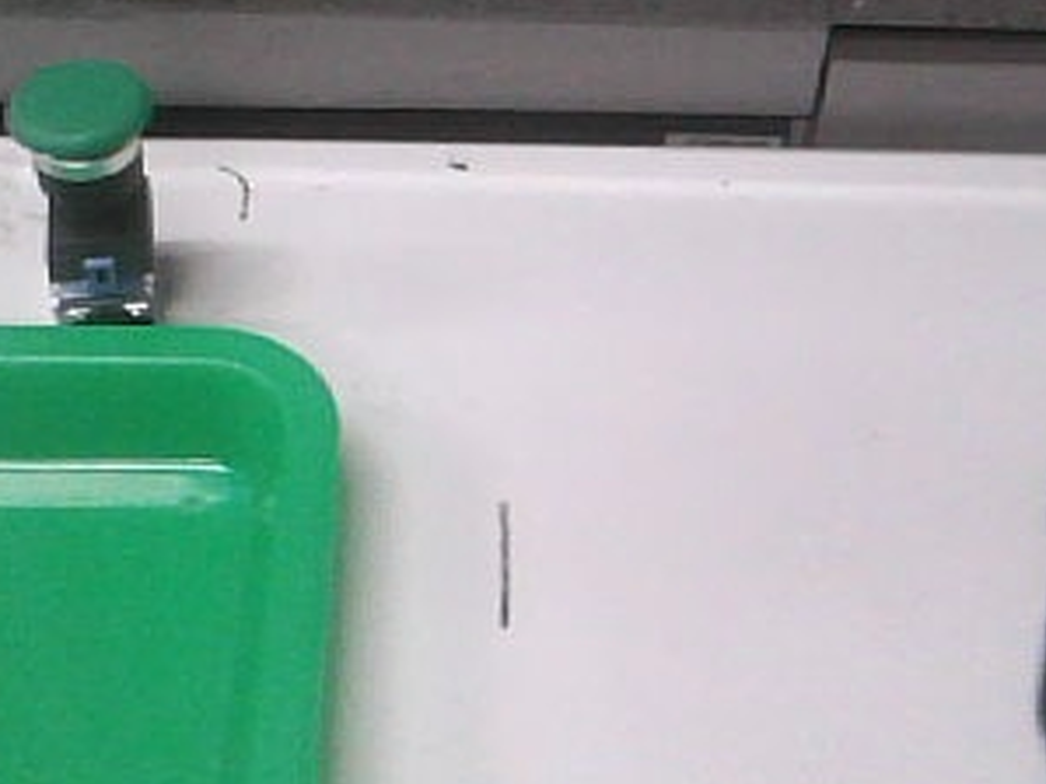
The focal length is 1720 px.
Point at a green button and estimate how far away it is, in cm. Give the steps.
Position in the image: (82, 110)
Edge pixels: (8, 110), (152, 110)
Size in pixels = 152 - 8 = 144 px
Real size: about 3.7 cm
Distance = focal length * real size / size in pixels = 1720 * 3.7 / 144 = 44.2 cm
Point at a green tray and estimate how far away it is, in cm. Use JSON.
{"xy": [113, 495], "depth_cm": 45.1}
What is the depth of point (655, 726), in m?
0.404
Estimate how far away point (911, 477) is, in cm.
46.1
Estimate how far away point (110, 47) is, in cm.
54.8
